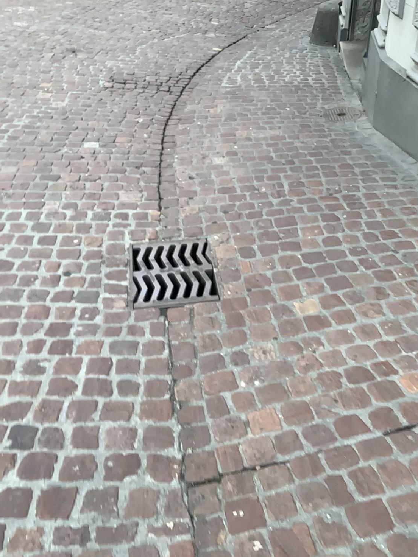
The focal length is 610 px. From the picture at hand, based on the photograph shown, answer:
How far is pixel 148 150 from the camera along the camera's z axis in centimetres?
377

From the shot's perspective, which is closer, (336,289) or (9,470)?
(9,470)

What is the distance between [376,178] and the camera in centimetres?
333

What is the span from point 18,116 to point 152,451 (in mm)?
3090

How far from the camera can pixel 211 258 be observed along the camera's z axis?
277cm

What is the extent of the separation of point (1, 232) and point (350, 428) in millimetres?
1883

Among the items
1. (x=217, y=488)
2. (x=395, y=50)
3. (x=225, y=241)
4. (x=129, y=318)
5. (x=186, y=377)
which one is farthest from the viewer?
(x=395, y=50)

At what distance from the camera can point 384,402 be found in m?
1.95

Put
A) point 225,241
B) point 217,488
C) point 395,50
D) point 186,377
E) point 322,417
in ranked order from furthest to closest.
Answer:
point 395,50, point 225,241, point 186,377, point 322,417, point 217,488

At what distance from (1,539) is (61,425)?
1.27 feet

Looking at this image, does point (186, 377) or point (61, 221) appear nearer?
point (186, 377)

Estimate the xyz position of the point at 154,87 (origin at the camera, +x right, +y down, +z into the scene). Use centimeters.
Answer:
(-44, -153, 480)

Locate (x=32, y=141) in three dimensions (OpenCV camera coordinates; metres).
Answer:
(-1.12, -0.87, 3.83)

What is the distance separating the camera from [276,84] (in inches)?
190

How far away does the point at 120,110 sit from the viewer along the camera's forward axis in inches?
171

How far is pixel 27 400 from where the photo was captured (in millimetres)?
2008

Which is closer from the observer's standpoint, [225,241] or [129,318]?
[129,318]

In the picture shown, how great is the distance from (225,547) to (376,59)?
3298mm

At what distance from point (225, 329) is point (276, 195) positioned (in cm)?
112

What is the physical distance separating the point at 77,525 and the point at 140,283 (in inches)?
45.5

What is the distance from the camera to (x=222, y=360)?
2183 millimetres

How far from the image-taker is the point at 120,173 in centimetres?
349

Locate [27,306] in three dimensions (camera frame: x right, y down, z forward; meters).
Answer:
(-0.72, 0.11, 2.44)
